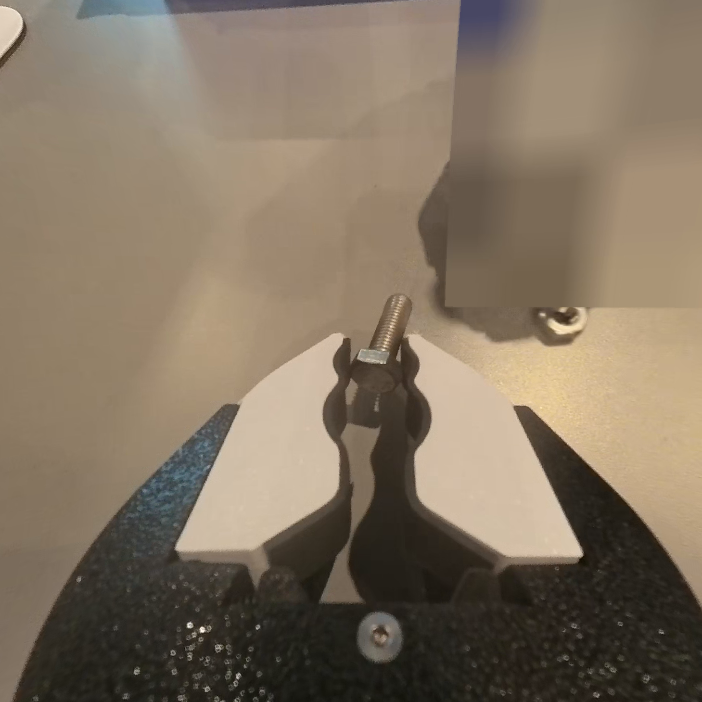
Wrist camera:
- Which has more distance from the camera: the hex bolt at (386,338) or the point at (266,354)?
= point at (266,354)
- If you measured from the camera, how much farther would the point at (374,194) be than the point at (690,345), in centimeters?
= 5.0
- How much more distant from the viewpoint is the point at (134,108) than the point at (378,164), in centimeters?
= 4.1
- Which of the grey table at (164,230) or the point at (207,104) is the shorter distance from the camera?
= grey table at (164,230)
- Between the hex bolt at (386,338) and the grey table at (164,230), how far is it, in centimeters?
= 13.5
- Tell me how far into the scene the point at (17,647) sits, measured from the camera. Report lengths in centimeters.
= 13.5
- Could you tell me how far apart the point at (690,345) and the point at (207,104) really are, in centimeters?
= 26.7
